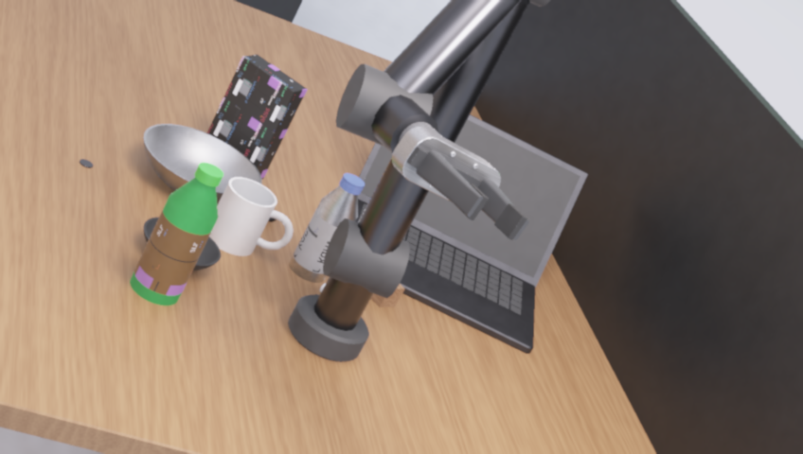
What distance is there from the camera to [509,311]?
2.152 m

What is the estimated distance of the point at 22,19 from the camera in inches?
89.23

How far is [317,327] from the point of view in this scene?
1.808 metres

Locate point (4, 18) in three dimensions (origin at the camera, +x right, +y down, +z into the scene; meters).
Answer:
(-0.585, -0.307, 2.239)

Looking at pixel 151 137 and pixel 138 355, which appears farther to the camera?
pixel 151 137

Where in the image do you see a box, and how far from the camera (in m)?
(257, 111), 2.116 m

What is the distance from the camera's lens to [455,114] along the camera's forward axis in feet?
5.619

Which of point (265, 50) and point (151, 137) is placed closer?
point (151, 137)

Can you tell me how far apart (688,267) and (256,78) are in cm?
65.0

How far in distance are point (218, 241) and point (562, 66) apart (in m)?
0.899

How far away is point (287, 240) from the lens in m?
1.951

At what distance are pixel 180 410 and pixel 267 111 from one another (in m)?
0.627

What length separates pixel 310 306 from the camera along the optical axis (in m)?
1.841

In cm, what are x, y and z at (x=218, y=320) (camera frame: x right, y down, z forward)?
(-21.5, 11.0, 178.6)

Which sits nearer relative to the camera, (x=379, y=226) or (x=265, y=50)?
(x=379, y=226)

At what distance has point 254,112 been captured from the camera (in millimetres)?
2118

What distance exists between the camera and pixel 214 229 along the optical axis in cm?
193.8

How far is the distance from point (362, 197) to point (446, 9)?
0.649 meters
